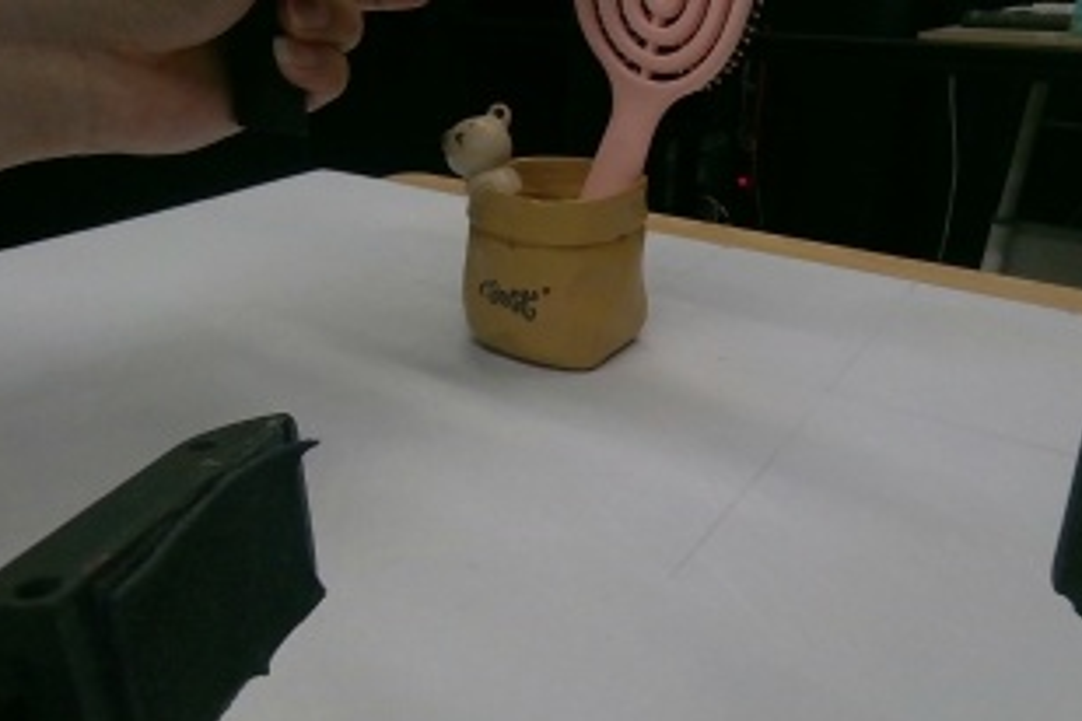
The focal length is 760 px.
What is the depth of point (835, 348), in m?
0.358
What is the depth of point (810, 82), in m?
1.746
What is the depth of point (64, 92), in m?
0.232
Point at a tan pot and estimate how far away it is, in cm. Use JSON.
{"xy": [555, 250], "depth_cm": 31.1}
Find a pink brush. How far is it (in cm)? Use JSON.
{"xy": [663, 43], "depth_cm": 29.2}
